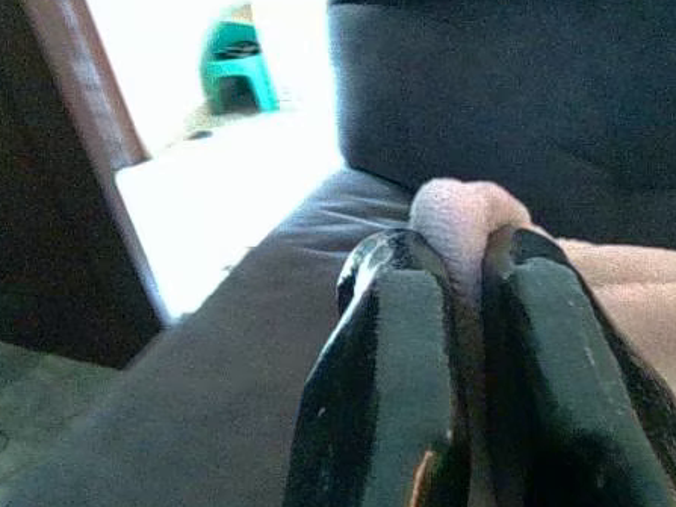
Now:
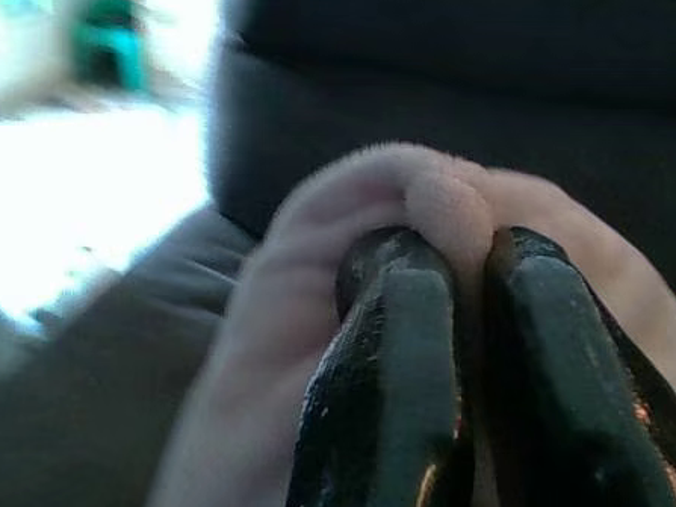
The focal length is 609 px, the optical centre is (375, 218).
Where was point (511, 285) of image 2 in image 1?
on the gripper
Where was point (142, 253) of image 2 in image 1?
[288, 214]
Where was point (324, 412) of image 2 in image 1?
on the gripper
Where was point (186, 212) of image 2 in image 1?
[326, 177]
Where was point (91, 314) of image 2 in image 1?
[244, 266]
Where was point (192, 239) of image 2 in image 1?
[329, 195]
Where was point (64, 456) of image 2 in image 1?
[232, 378]
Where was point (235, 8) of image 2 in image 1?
out of view
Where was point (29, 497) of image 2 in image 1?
[206, 411]
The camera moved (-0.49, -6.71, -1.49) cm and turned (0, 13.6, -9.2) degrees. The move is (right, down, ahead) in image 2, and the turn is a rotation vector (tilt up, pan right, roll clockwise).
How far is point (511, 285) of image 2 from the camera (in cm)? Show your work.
In image 1: it moves with the camera, so can't triangulate
Depth by eye ≈ 7.1 cm
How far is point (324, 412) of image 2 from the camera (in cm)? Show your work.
In image 1: it moves with the camera, so can't triangulate
Depth by eye ≈ 5.9 cm
